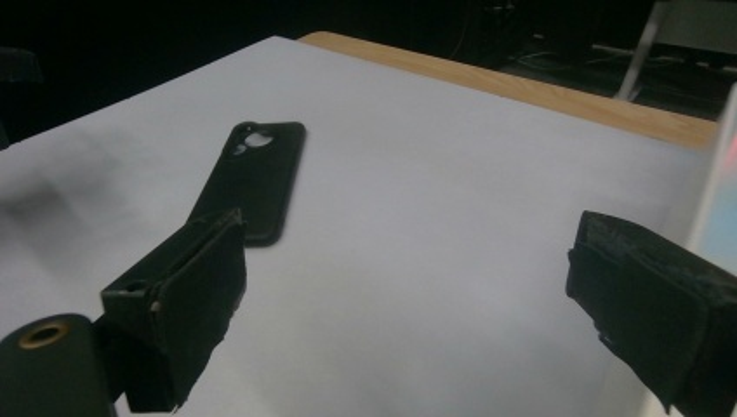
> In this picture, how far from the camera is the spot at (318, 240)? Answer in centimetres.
28.4
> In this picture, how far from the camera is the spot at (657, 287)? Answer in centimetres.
6.5
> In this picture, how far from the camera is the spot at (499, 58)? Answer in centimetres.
181.3
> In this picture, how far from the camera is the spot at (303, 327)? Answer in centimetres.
23.3
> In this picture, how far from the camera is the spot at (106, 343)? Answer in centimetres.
6.0
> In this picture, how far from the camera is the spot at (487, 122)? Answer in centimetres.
38.2
